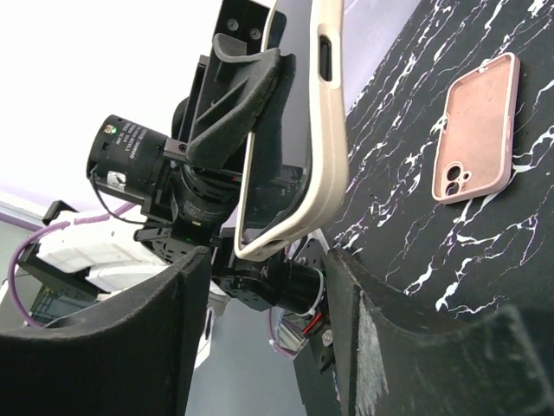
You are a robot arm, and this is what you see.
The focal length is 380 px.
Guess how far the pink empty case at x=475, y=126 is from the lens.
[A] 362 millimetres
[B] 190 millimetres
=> A
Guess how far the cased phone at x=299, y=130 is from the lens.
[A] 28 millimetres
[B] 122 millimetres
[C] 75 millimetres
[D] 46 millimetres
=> B
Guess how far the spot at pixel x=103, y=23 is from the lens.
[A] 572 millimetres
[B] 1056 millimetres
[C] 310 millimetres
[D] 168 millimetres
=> A
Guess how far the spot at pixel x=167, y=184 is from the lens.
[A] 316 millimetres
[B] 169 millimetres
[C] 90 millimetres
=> A
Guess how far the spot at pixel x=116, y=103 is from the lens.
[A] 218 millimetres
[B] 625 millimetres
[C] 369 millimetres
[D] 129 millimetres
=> B
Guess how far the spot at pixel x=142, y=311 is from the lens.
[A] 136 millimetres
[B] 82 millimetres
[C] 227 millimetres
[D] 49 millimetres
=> B
